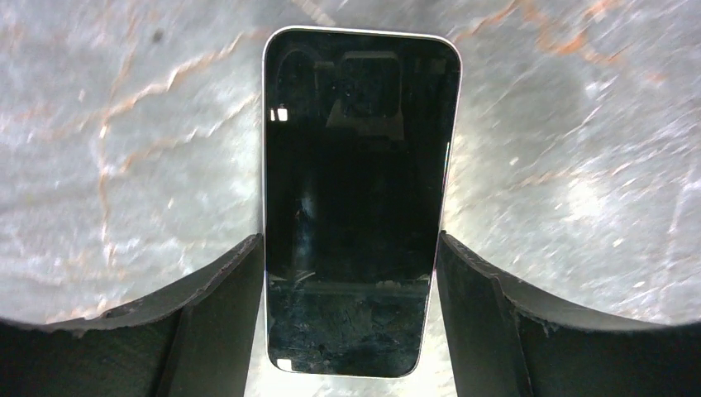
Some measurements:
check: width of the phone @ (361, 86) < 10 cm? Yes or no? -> Yes.
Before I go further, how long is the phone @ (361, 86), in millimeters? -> 149 mm.
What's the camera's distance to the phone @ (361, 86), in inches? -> 5.2 in.
